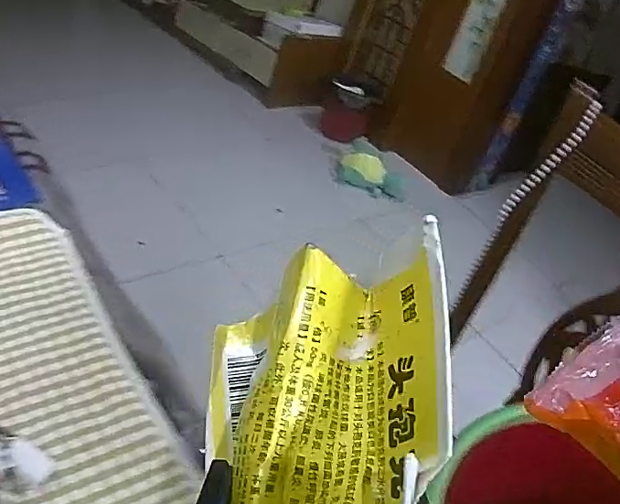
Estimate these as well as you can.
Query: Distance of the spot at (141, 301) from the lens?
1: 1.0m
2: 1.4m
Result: 2
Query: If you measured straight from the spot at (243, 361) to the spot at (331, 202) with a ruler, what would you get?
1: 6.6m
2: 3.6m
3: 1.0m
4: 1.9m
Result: 4
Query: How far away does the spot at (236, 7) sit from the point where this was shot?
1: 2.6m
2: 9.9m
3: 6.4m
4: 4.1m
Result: 1
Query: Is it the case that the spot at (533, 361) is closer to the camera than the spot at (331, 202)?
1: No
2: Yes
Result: 2
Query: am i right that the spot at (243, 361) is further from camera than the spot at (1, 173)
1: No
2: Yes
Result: 1
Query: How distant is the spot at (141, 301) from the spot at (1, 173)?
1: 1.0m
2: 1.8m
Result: 1
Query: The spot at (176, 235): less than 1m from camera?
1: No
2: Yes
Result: 1
